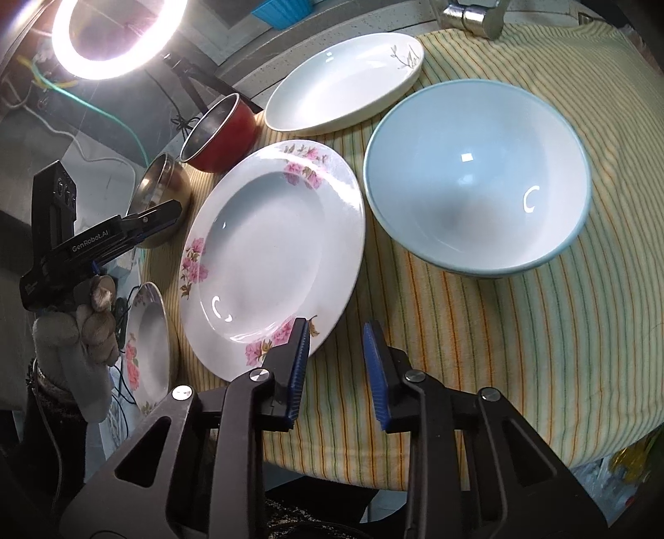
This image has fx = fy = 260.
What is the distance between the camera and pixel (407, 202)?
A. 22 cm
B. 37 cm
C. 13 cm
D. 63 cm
C
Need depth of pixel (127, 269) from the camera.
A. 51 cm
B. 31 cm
A
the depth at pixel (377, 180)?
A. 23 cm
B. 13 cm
B
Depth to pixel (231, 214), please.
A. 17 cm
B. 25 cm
B
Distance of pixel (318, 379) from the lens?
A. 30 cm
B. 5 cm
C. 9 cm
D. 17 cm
D
